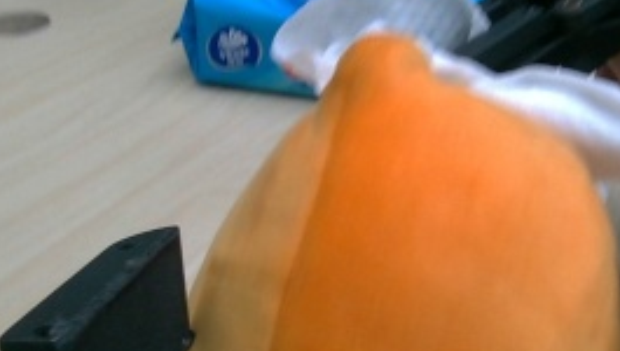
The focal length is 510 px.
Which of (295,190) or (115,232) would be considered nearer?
(295,190)

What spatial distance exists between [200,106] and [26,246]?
0.455ft

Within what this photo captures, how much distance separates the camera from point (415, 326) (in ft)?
0.270

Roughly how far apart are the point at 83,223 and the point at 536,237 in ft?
0.744

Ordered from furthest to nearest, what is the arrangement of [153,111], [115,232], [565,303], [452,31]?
[153,111]
[115,232]
[452,31]
[565,303]

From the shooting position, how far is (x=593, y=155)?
0.310ft

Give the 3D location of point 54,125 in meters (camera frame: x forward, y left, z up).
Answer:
(0.320, 0.151, 0.029)

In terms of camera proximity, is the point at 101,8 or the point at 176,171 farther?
the point at 101,8

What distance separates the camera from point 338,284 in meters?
0.093

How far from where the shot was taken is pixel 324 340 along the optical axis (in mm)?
91

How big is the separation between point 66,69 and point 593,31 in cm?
34.6

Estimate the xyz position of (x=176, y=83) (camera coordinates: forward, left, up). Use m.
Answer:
(0.365, 0.090, 0.063)

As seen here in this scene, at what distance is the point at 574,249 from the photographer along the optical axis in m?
0.081

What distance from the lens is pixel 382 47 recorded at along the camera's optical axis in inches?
3.72

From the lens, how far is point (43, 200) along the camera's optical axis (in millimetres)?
266

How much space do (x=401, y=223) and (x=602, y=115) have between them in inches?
1.80

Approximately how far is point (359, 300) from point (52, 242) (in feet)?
0.651

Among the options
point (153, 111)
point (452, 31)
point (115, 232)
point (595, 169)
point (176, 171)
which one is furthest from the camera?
point (153, 111)

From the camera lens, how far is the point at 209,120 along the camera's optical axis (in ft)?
1.073

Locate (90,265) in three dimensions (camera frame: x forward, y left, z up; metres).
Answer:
(0.081, 0.034, -0.014)

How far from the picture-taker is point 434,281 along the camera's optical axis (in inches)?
3.51

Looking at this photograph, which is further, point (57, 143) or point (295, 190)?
point (57, 143)

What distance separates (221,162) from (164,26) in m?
0.195
